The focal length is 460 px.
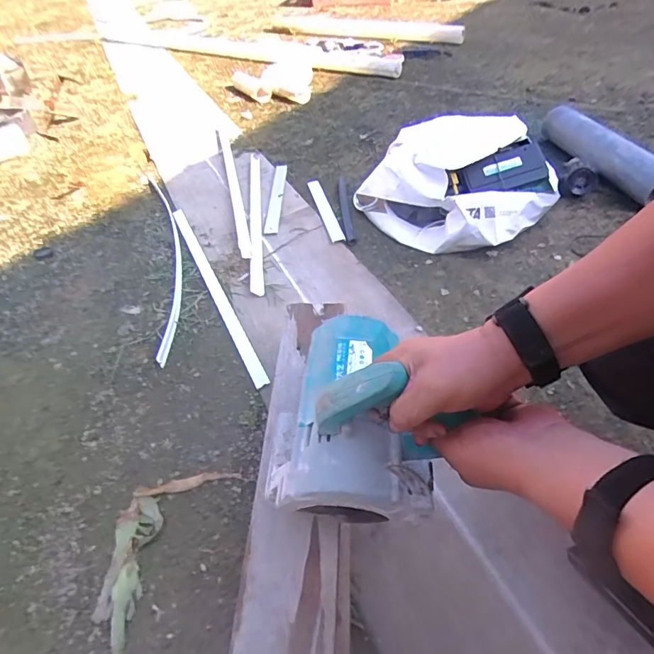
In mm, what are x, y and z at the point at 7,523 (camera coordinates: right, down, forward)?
(-411, 253, 586)

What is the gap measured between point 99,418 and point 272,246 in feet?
1.568

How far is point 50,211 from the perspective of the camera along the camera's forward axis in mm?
1187

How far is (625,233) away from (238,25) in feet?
8.652

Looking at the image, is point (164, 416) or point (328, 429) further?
point (164, 416)

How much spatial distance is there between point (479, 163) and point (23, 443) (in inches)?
37.11

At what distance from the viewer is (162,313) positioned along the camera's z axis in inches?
34.03

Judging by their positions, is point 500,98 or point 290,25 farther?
point 290,25

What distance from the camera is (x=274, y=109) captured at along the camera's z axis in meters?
1.575

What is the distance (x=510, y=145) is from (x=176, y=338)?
0.771m

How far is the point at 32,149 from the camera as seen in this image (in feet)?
4.897

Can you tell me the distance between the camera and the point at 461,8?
2213 mm

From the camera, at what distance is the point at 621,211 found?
3.140 ft

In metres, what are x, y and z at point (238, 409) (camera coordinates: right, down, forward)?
(-0.134, 0.125, 0.692)

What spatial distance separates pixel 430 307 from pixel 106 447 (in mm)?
565

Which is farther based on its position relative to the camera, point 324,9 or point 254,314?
point 324,9

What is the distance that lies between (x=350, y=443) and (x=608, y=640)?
334 millimetres

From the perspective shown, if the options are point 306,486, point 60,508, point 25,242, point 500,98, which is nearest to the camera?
point 306,486

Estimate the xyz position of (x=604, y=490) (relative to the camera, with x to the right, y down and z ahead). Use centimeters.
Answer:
(16.7, 9.8, 27.4)

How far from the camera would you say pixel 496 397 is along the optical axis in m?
0.355

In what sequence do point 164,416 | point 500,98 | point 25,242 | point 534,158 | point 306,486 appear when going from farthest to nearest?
1. point 500,98
2. point 25,242
3. point 534,158
4. point 164,416
5. point 306,486

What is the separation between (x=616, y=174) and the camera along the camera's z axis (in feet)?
3.293

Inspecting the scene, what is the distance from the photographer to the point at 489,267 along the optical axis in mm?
882
